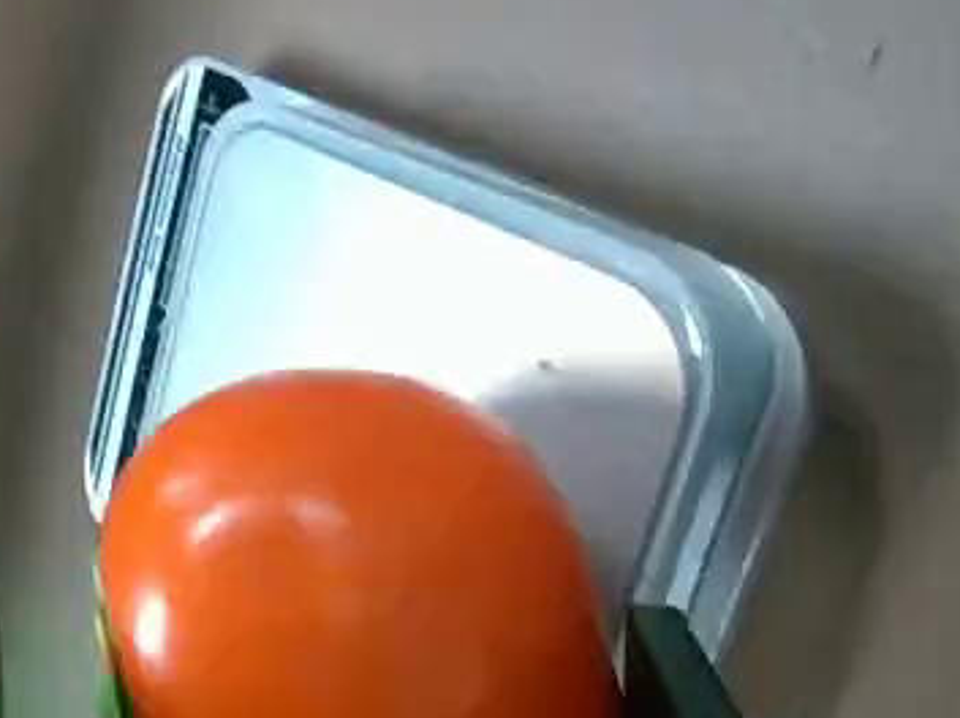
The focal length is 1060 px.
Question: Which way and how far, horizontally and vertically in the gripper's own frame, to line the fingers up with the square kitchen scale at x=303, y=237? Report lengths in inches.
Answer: Left by 0.3 in and up by 1.9 in

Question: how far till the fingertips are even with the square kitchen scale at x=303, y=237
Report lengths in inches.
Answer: 3.0 in

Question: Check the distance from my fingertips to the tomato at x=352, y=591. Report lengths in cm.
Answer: 3.5 cm

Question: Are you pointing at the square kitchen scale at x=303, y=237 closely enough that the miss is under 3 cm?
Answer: No

